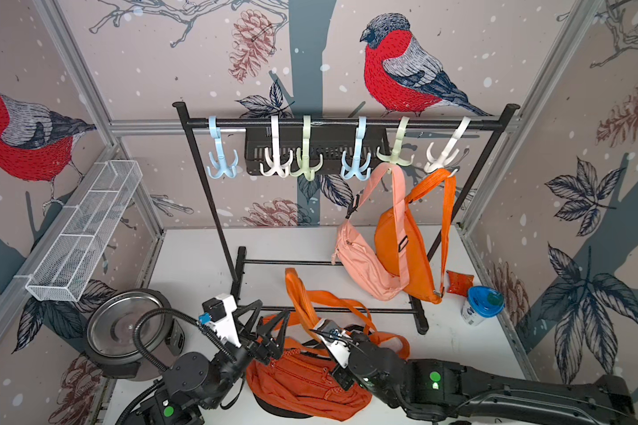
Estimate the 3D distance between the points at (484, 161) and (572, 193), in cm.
26.1
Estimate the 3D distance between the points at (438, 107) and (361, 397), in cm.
83.1
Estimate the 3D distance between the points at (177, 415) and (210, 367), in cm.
10.6
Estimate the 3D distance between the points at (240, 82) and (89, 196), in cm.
49.7
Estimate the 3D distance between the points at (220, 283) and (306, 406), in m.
0.487
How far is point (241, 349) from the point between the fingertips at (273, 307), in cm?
10.5
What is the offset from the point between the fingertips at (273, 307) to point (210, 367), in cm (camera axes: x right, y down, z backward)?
-8.6, 6.8, 14.5
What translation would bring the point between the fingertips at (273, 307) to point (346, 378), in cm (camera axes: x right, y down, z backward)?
13.9, 13.1, 1.8
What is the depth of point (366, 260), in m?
0.956
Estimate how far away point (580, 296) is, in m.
0.741
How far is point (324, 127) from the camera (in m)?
0.633
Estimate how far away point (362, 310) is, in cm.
96.6
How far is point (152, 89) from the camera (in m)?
0.905
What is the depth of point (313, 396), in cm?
78.7
